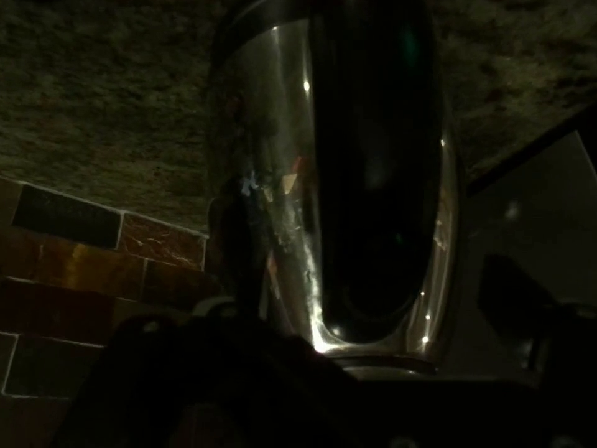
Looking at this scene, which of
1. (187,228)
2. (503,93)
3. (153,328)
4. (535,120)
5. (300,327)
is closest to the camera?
(153,328)

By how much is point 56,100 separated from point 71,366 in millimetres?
224

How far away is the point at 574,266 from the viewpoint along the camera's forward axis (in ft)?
1.178

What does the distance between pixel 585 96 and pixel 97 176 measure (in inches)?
16.82

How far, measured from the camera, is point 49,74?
1.061ft

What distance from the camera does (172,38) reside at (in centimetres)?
30.4

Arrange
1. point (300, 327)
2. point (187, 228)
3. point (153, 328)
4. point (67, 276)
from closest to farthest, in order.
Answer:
point (153, 328)
point (300, 327)
point (67, 276)
point (187, 228)

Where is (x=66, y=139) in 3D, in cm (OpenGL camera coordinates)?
(-19.6, 7.1, -38.2)

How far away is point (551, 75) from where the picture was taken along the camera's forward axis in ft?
1.152

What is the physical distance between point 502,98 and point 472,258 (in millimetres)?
157

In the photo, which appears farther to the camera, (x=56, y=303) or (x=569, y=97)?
(x=56, y=303)

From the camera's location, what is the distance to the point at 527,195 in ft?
1.346

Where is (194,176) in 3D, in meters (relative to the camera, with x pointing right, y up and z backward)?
(-0.100, 0.046, -0.437)

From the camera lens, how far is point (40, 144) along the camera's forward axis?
38.5 cm

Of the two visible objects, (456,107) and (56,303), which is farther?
(56,303)

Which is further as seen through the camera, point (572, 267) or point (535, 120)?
point (535, 120)

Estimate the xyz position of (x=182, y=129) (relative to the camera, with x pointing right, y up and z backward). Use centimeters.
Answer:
(-9.7, 7.9, -38.0)

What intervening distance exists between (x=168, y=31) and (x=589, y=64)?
0.995ft

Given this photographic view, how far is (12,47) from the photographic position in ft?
0.991

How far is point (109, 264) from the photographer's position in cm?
45.1

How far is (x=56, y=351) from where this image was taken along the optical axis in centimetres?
39.0

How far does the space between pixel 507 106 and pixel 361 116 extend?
10.92 inches

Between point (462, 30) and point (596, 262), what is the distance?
19.7cm
